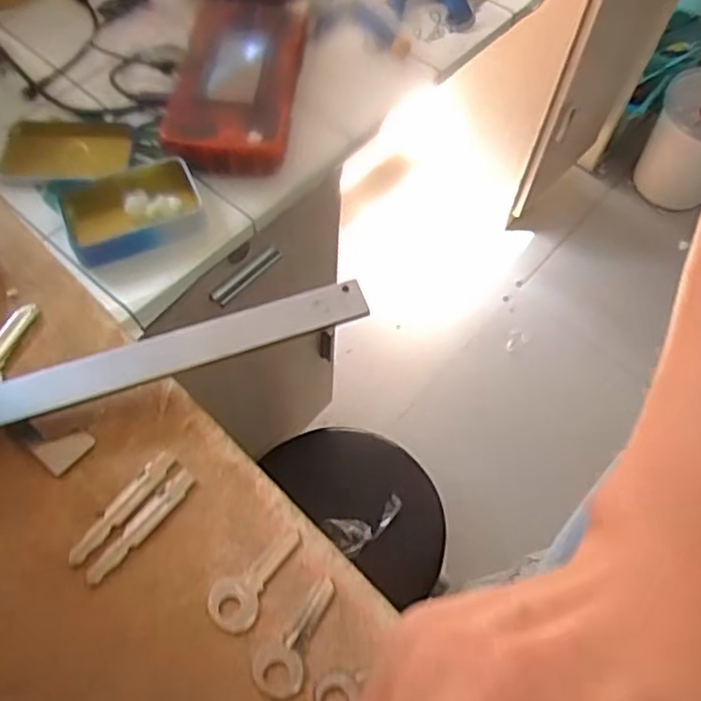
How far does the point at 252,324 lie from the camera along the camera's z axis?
0.287 metres

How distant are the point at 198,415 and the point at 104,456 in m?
0.040

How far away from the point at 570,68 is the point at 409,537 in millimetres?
730

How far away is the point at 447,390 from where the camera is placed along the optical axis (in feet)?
4.141

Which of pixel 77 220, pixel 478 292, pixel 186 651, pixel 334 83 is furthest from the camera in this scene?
pixel 478 292

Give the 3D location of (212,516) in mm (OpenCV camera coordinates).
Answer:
(-53, 64, 268)

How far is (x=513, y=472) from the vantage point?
1.218 metres

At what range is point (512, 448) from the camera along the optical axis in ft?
4.058

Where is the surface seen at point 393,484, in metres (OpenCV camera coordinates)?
(0.058, 0.181, 0.934)

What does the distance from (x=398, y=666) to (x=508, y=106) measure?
126.0 cm

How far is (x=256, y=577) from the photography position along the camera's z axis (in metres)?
0.258

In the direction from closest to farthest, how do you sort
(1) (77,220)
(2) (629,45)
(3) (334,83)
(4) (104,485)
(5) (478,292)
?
(4) (104,485) → (1) (77,220) → (3) (334,83) → (2) (629,45) → (5) (478,292)

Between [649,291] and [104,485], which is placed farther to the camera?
[649,291]

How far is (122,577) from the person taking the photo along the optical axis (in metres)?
0.255

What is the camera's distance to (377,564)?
2.877 ft

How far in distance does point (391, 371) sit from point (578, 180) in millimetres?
615

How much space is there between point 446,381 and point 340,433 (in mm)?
380

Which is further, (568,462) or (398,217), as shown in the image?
(398,217)

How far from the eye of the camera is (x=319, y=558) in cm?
26.3

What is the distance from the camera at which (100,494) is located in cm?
27.0

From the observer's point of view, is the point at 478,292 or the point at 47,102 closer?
the point at 47,102

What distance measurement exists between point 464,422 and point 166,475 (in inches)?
40.01

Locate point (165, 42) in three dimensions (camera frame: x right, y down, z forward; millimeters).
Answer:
(-166, -277, 611)
